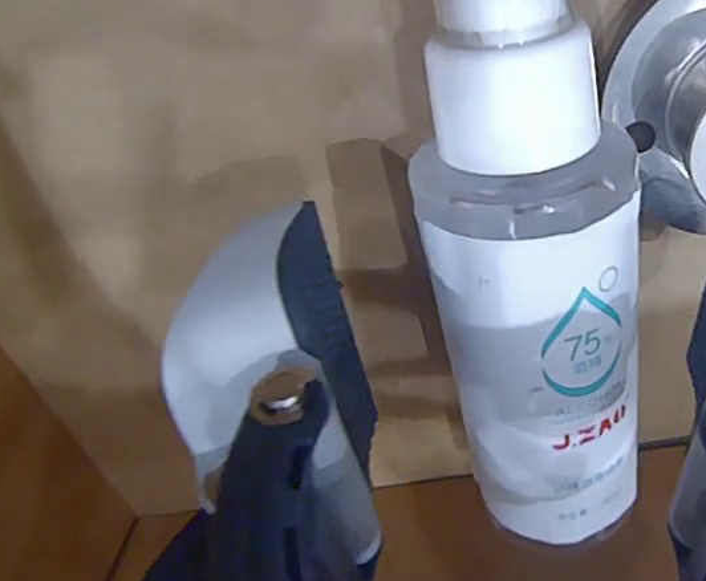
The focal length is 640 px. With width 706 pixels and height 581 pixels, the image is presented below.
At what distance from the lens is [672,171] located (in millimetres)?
110

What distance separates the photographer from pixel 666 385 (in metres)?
0.16

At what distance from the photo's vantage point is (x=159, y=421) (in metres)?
0.18

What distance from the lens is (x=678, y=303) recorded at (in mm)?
141

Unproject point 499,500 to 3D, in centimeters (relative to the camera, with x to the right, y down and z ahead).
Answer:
(3.1, 4.6, 13.8)

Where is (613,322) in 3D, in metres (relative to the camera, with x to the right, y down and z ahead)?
(0.046, 0.006, 0.108)

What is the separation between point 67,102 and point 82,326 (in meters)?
0.06

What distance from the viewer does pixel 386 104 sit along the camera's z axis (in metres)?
0.12

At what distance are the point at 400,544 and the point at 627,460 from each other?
0.240ft

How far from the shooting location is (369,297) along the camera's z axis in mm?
151

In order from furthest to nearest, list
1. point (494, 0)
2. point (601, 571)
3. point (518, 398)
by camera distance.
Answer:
point (601, 571), point (518, 398), point (494, 0)

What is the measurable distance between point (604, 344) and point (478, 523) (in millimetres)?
85

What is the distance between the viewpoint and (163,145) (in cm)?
13.4

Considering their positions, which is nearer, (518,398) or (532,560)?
(518,398)

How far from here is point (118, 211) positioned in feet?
0.47

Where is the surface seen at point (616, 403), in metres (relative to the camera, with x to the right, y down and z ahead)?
(0.051, 0.023, 0.119)

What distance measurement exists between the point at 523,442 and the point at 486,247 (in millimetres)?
44

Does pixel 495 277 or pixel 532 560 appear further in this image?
pixel 532 560

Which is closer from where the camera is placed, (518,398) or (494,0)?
(494,0)

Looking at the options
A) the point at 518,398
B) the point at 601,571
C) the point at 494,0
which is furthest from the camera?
the point at 601,571

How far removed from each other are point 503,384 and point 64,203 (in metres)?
0.10

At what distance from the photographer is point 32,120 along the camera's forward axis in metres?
0.14

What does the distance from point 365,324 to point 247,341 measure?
52 mm
